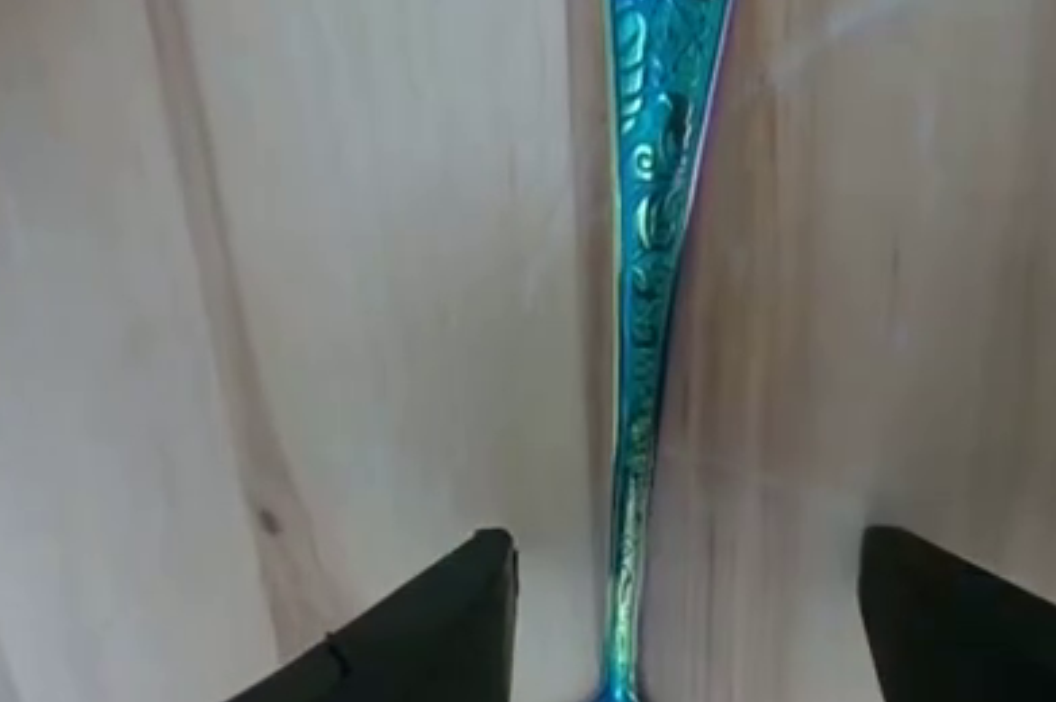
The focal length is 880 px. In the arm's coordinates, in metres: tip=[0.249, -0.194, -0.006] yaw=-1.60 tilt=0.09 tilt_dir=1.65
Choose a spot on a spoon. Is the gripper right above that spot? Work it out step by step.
Spoon: at (638, 387)
Where the gripper would land: (698, 566)
Offset right in the image ≈ -0.008 m
Offset up in the image ≈ 0.024 m
Image right, in the arm's axes = (cos(yaw), sin(yaw)) = (cos(-1.60), sin(-1.60)) = (-0.029, -1.000)
Image up, in the arm's axes = (-sin(yaw), cos(yaw)) = (1.000, -0.029)
Move = offset right × image right + offset up × image up = -0.008 × (-0.029, -1.000) + 0.024 × (1.000, -0.029) = (0.024, 0.007) m
Target = tip + move = (0.249, -0.194) + (0.024, 0.007) = (0.273, -0.187) m
Distance to move = √(0.024² + 0.007²) = 0.025 m
Lined up (within 0.02 m)? 0.025 ≥ 0.02, so no
